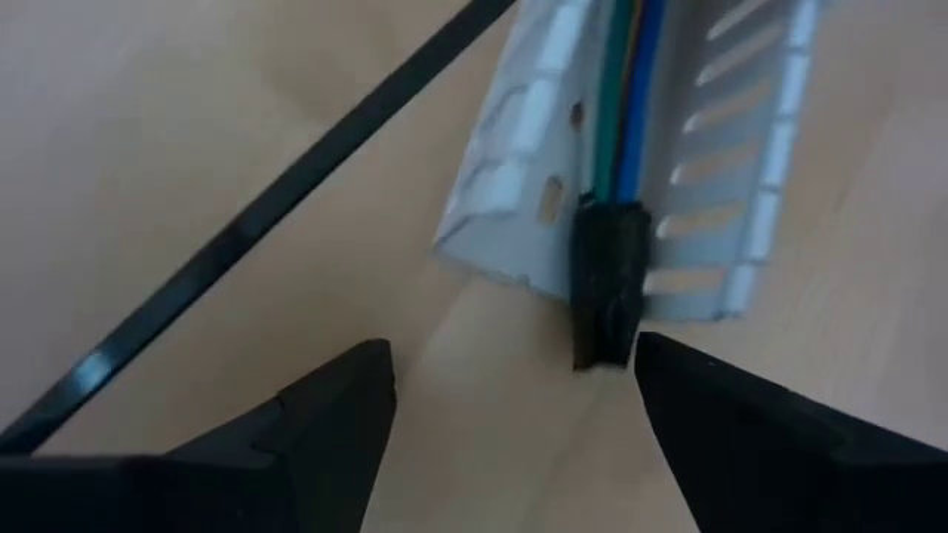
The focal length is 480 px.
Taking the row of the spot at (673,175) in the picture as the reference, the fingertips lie below it.
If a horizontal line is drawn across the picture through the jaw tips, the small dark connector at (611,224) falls above it.
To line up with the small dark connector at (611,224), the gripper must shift right.
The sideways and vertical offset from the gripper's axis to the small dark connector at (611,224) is 19 millimetres to the right and 29 millimetres up.
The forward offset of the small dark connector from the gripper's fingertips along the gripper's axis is 5 millimetres.
